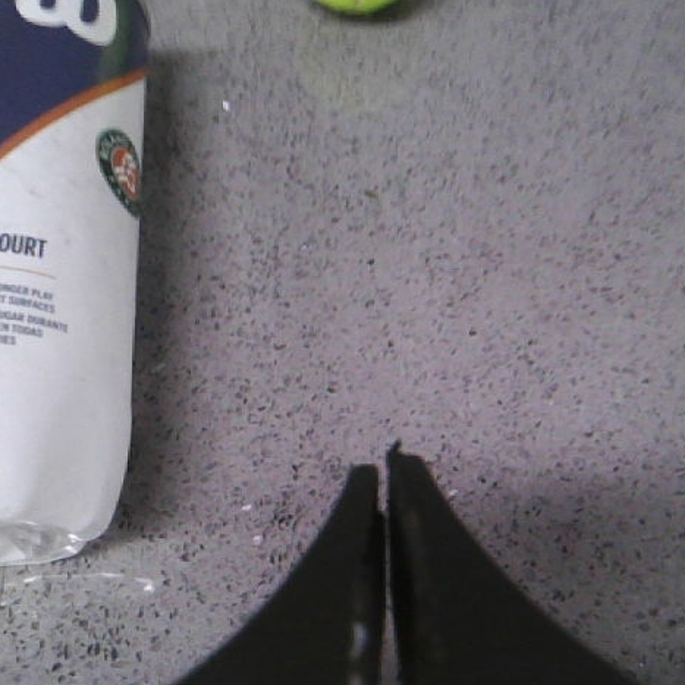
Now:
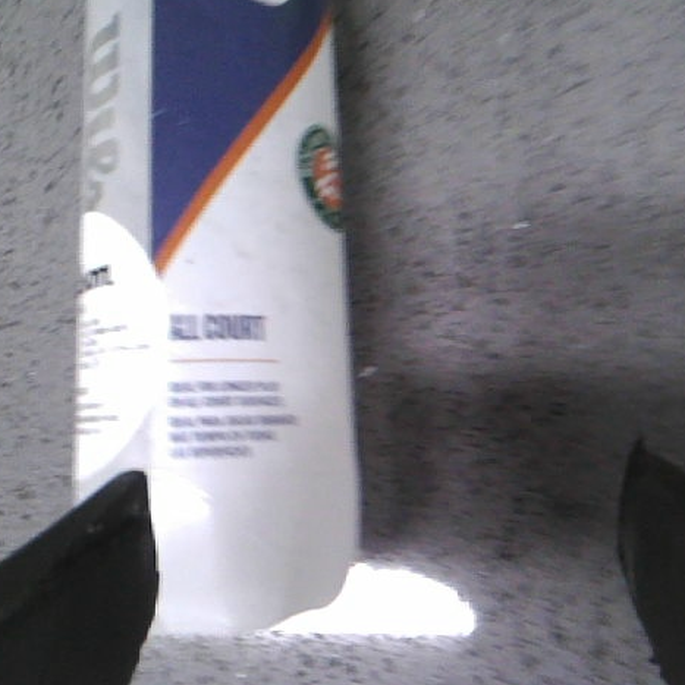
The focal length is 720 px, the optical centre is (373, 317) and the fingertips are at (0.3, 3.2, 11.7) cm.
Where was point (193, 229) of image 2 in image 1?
out of view
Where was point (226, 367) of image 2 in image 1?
[2, 273]
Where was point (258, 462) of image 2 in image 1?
[21, 351]
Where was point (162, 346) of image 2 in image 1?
out of view
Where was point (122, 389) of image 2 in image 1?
out of view
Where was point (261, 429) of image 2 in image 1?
[29, 325]
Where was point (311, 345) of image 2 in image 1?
[91, 279]
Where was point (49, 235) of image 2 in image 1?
out of view
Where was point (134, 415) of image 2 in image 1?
out of view
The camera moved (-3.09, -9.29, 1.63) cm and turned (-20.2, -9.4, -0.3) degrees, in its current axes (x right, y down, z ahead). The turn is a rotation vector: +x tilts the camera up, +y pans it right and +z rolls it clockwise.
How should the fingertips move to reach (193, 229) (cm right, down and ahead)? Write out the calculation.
Match in image 1: out of view, so can't triangulate
Estimated depth ≈ 17.9 cm
Right of the camera = (x - centre x) · depth / focal length = (193 - 373) · 17.9 / 720 = -4.5 cm
Down from the camera = (y - centre y) · depth / focal length = (229 - 317) · 17.9 / 720 = -2.2 cm
Offset = (right, down, depth) - fingertips = (-4.5, -2.2, 17.9) - (0.3, 3.2, 11.7) = (-4.8, -5.4, 6.2) cm
Between the fingers? no
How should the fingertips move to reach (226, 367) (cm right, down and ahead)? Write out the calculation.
Match in image 1: (2, 273)
Lens distortion: small
With the camera's turn undone = (2, 273) rotated by (20.2, 9.4, 0.3) degrees = (118, 12)
Shift in y = 12 - 367 = -355 px
Pixels from centre = 12 - 317 = -305 px
Depth = (focal length · move down - pixels from centre · move ahead) / shift = (720 · (-9.29) - (-305) · 1.63) / (-355) = (-6688.8 - (-497.15)) / (-355) = -6191.65 / (-355) = 17.4 cm
Right of the camera = (x - centre x) · depth / focal length = (226 - 373) · 17.4 / 720 = -3.6 cm
Down from the camera = (y - centre y) · depth / focal length = (367 - 317) · 17.4 / 720 = 1.2 cm
Offset = (right, down, depth) - fingertips = (-3.6, 1.2, 17.4) - (0.3, 3.2, 11.7) = (-3.9, -2.0, 5.7) cm
Between the fingers? no
